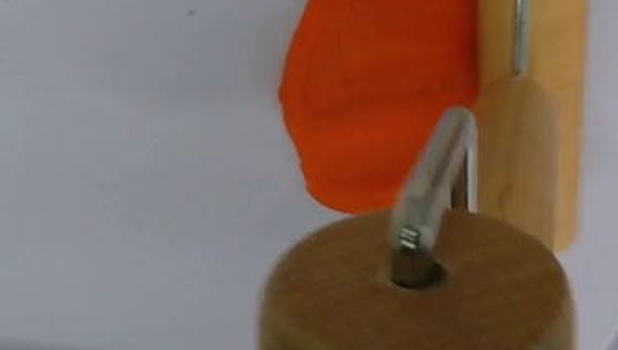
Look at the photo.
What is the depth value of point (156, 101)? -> 20.3 centimeters.
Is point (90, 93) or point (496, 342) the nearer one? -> Point (496, 342).
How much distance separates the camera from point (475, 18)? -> 20.9 centimeters.
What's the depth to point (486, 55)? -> 20.3 centimeters.
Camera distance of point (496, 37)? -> 19.8 centimeters.
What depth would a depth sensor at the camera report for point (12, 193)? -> 20.5 centimeters.
